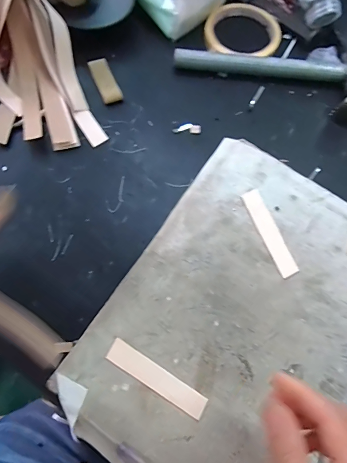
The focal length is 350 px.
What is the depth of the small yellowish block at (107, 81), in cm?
40.1
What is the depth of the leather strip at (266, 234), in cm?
32.8
